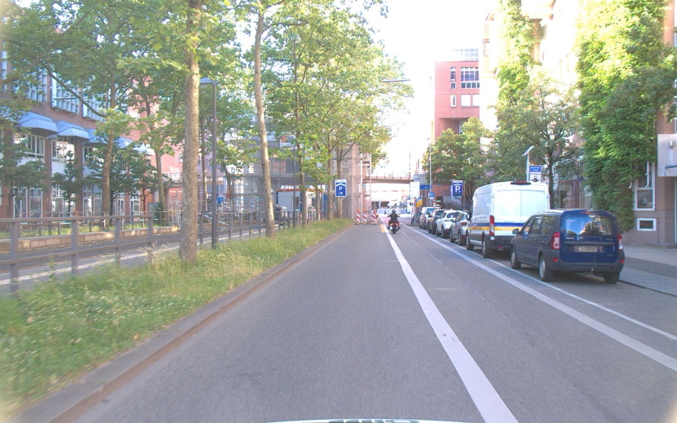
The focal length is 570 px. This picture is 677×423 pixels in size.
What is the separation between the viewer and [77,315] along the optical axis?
6464mm

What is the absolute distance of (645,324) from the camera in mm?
7926

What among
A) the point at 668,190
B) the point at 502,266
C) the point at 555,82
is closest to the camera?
the point at 502,266

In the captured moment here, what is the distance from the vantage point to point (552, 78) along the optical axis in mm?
33887

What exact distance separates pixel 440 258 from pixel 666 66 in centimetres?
810

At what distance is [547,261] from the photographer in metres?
13.0

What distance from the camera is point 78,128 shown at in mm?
53946

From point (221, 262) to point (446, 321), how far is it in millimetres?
5883

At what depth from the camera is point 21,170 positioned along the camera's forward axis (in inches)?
1527

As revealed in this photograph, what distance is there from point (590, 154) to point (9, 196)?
43.1 metres

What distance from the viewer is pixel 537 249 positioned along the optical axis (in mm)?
13702

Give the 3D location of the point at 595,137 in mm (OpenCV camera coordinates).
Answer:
(11618, -3118, 26355)

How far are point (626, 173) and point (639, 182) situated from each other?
0.73 metres

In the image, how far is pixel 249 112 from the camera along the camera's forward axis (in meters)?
65.0

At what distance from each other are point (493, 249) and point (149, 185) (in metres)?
51.2

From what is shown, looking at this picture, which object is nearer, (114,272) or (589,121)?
(114,272)

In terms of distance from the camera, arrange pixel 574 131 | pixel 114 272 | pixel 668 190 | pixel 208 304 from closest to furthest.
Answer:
pixel 208 304 < pixel 114 272 < pixel 668 190 < pixel 574 131

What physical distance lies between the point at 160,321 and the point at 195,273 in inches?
164

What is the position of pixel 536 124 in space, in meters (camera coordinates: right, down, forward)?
(11.09, -4.57, 32.79)

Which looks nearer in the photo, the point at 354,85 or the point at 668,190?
the point at 668,190

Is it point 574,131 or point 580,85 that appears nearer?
point 580,85

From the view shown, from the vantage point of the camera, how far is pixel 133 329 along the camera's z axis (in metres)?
6.34

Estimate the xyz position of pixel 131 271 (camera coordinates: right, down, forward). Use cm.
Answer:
(-369, 104, 988)
